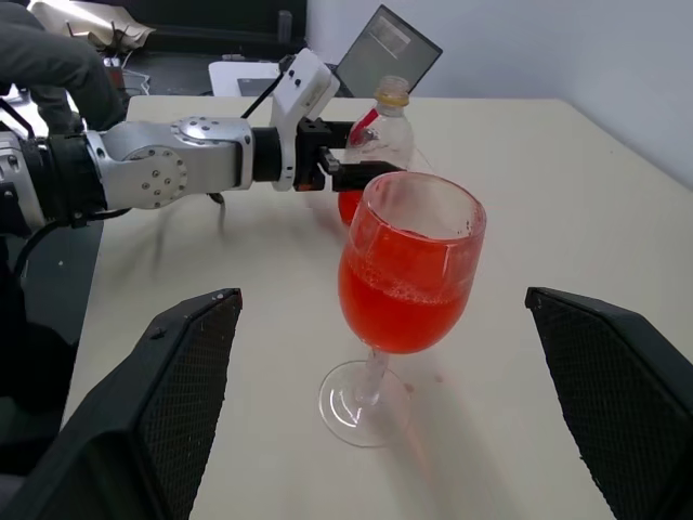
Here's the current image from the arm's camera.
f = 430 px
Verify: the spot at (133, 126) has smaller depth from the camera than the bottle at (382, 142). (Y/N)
Y
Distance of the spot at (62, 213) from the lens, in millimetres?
Roughly 296 mm
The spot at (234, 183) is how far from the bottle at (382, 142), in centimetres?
Roughly 13.8 cm
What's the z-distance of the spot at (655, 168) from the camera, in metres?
Roughly 0.678 m
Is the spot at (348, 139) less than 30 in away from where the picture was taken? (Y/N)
Y
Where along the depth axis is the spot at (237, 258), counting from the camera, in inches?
Roughly 15.5 in
